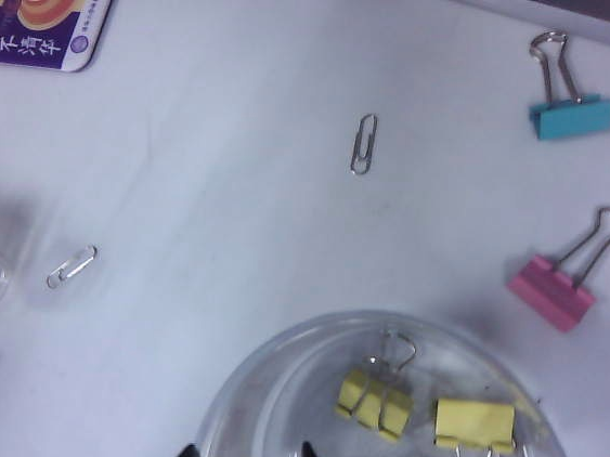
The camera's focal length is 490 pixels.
> With two side-by-side cameras at this spot, which would have the bigger pixel offset between views: the teal clip at x=569, y=114 or the purple card at x=23, y=28?
(A) the teal clip (B) the purple card
(A) the teal clip
> If I tell someone to run a cable straight from the camera to one object, which needs more cable, the purple card at x=23, y=28 or the pink clip at x=553, y=288?
(A) the purple card (B) the pink clip
(A) the purple card
> Imagine looking back at the camera from the far side of the scene. Would the purple card at x=23, y=28 be on your right or left compared to the teal clip at x=569, y=114?
(A) right (B) left
(A) right
> Does a band rising from the image's bottom edge touch the purple card at x=23, y=28 before it touches the pink clip at x=553, y=288?
(A) yes (B) no
(B) no
> A point further along the ray from the teal clip at x=569, y=114 past the purple card at x=23, y=28 lies on which side of the purple card at x=23, y=28, left or right?
(A) right (B) left
(B) left
